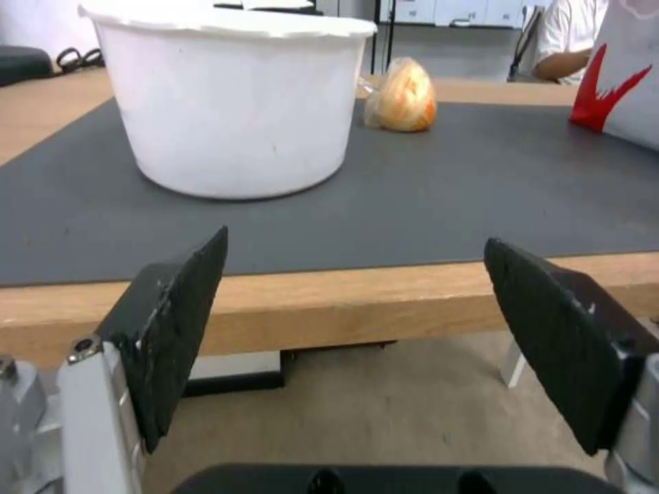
How far is the bowl at (234, 116) located from the surface at (134, 187)? (Unit: millimetres)
approx. 107 mm
How far is the surface at (158, 188) located from the surface at (633, 334)? (Unit: millimetres)
approx. 288 mm
How far is the surface at (167, 462) located from the surface at (585, 24)? (Unit: millimetres)
approx. 2557 mm
How far is the surface at (647, 397) located from the surface at (404, 451)? (Unit: millimetres)
approx. 1059 mm
Quick one: depth of the bowl at (234, 116)? (Unit: millimetres)
approx. 226 mm
Please tell me the depth of the surface at (134, 187) as seen from the camera. (Unit: millimetres)
approx. 268 mm
What distance separates the surface at (647, 397) from the camera? (Unit: millimetres)
approx. 71 mm
